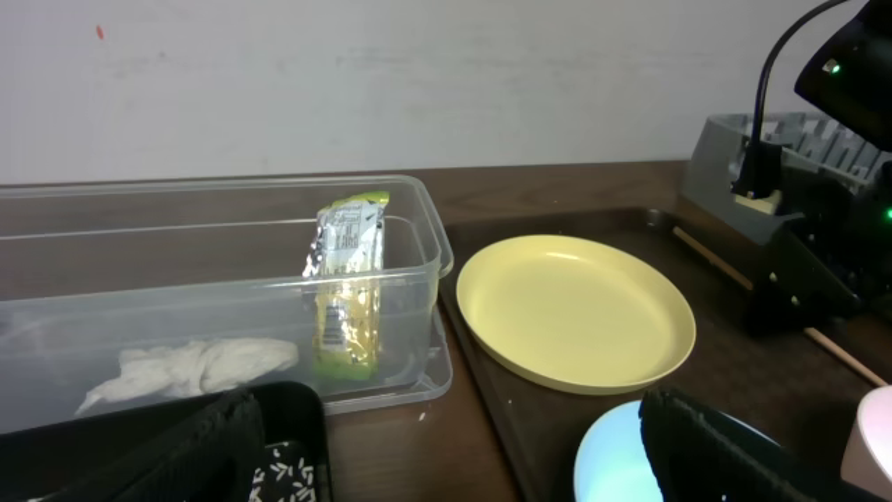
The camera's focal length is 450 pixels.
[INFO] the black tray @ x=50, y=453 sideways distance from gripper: 20.1 cm left
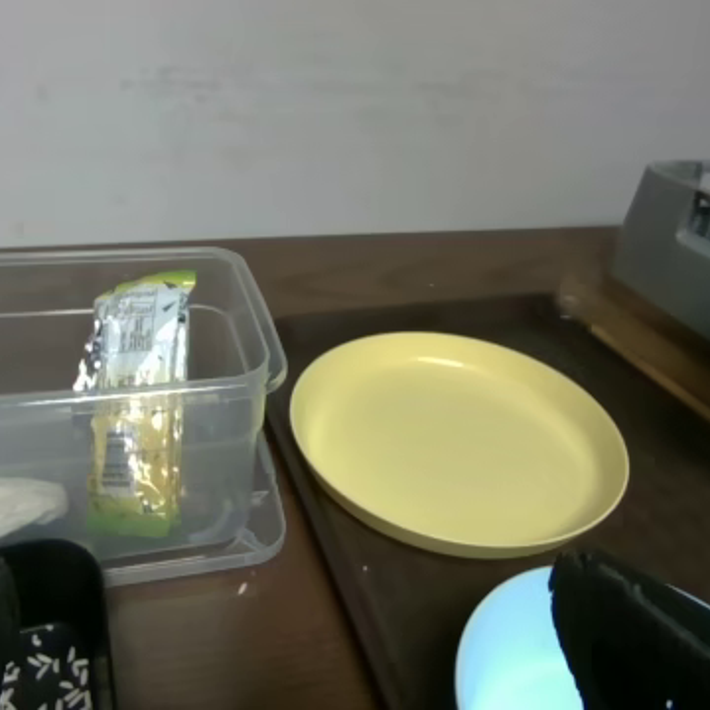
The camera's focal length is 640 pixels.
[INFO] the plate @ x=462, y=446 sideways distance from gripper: 10.4 cm right
